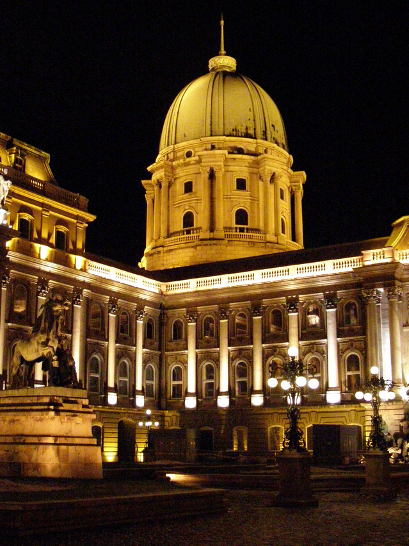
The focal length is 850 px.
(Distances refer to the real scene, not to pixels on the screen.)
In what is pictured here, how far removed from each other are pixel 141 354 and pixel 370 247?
20.2 m

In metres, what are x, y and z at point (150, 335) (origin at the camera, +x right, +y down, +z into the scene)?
(-4.56, 5.22, 71.50)

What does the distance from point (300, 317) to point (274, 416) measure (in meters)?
7.83

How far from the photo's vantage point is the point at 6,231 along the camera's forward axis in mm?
52794

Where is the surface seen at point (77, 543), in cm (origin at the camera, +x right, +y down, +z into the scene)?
(-233, 497, 1583)

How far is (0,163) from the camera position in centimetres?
5837

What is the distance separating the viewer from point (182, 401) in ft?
232

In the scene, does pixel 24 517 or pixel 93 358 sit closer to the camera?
pixel 24 517

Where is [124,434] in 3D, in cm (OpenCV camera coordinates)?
(-623, 1257, 6667)

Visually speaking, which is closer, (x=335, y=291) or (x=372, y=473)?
(x=372, y=473)

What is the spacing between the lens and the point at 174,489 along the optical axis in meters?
23.6

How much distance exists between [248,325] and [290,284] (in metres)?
5.07

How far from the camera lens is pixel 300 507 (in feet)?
81.7

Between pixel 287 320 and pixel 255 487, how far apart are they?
34.0 m

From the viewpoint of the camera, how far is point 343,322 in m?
64.6

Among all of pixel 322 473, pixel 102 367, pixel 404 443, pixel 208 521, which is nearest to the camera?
pixel 208 521

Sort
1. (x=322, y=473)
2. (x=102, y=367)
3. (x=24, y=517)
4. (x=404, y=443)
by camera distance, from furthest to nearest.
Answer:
1. (x=102, y=367)
2. (x=404, y=443)
3. (x=322, y=473)
4. (x=24, y=517)

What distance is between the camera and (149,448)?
59.1 metres

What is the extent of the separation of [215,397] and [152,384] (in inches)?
217

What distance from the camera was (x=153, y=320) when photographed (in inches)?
2833

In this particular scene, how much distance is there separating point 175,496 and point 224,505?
2.73m

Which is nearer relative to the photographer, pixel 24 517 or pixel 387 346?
pixel 24 517

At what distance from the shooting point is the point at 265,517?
71.4 ft
